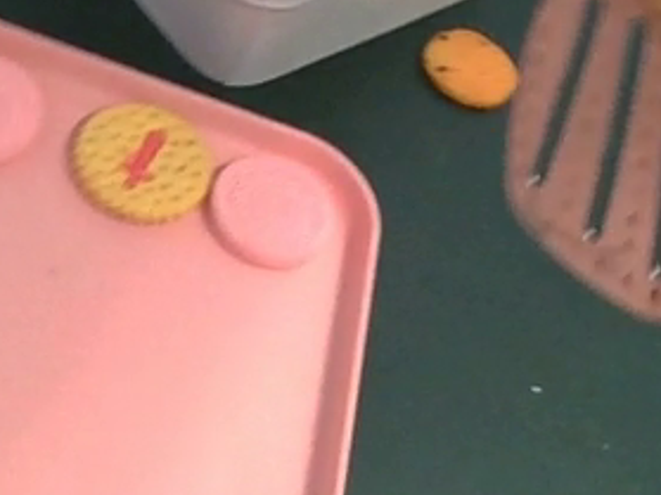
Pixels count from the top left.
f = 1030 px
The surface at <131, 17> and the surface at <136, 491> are 0.189m apart.
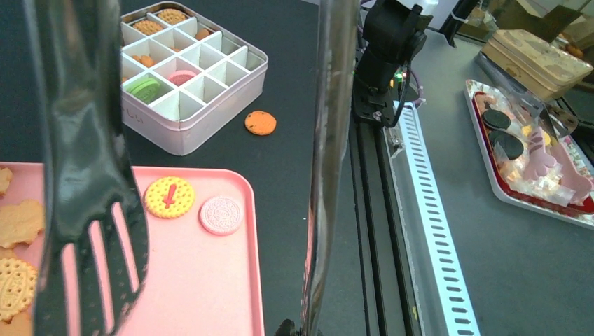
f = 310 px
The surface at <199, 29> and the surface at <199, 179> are 0.246m apart.
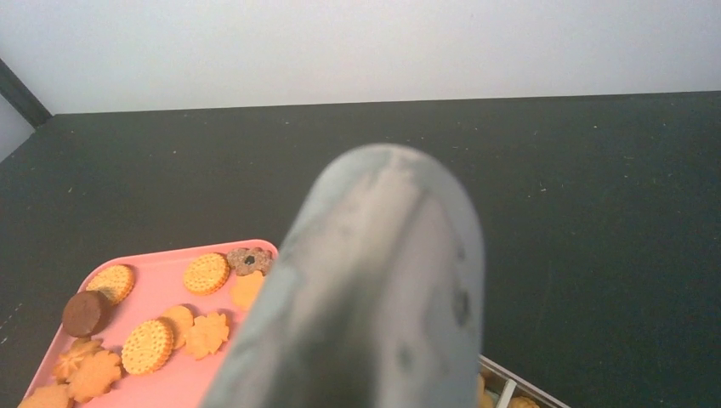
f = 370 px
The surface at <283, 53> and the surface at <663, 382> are 0.563m apart.
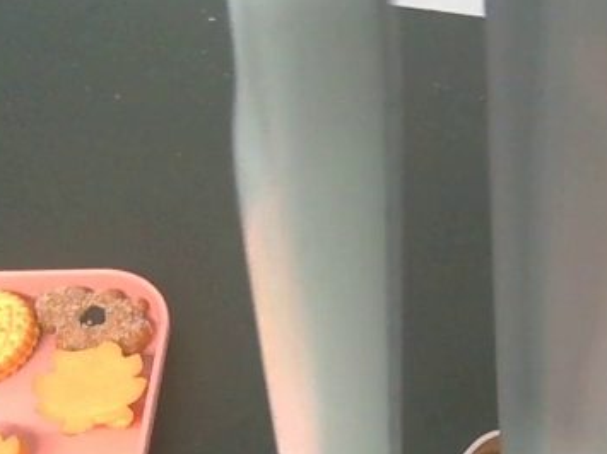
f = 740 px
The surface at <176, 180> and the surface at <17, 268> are 0.089m apart.
